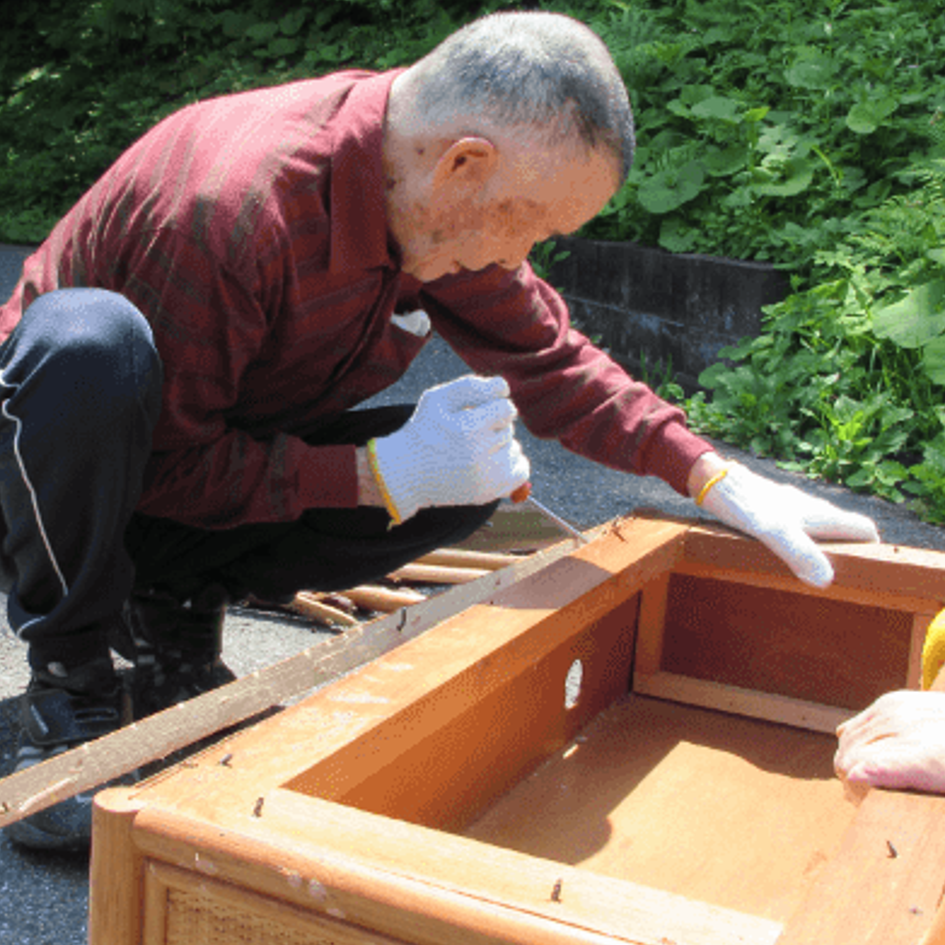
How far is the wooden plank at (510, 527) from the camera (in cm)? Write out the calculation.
Edges: (466, 538), (565, 538)
Actual size ≈ 19.1 cm
Size in pixels = 565 - 466 = 99 px
Focal length ≈ 1300 px
Depth = focal length · actual size / size in pixels = 1300 · 19.1 / 99 = 250.8 cm
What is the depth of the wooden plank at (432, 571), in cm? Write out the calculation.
Edges: (393, 571), (484, 575)
Actual size ≈ 16.6 cm
Size in pixels = √((484 - 393)² + (575 - 571)²) = 91 px
Depth = focal length · actual size / size in pixels = 1300 · 16.6 / 91 = 237.1 cm
